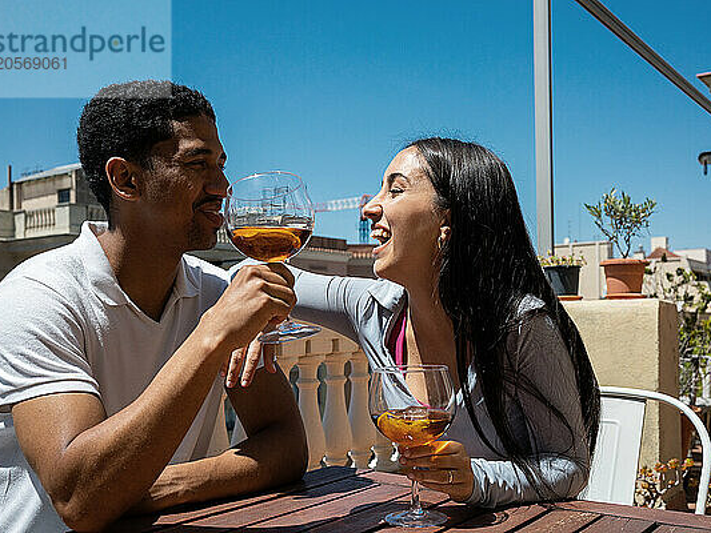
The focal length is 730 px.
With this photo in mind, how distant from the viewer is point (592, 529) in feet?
3.56

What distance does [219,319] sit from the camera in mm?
1155

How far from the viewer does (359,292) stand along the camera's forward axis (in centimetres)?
180

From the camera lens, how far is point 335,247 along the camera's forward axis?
319cm

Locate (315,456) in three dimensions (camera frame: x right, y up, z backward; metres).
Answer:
(-0.15, -0.70, -2.66)

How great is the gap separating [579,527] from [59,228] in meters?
10.0

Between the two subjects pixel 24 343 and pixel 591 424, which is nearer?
pixel 24 343

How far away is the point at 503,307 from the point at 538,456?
318mm

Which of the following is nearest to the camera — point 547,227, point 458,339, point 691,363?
point 458,339

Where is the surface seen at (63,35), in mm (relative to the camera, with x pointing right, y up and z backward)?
(-2620, 2077, -6569)

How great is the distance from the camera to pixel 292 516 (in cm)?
118

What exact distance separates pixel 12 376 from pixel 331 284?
85 cm

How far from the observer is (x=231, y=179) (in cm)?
138

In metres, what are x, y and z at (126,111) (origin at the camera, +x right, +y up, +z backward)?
(-0.48, 0.33, -1.53)

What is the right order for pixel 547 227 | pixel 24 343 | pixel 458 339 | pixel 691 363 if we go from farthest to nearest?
pixel 691 363 → pixel 547 227 → pixel 458 339 → pixel 24 343

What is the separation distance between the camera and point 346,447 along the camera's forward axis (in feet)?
9.04

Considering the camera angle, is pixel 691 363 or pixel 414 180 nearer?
pixel 414 180

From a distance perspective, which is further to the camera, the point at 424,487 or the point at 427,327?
the point at 427,327

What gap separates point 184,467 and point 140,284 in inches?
17.4

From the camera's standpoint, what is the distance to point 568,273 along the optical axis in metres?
3.15

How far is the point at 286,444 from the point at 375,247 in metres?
0.46

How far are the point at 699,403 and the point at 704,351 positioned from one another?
1.35 ft

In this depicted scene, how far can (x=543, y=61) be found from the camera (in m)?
3.44
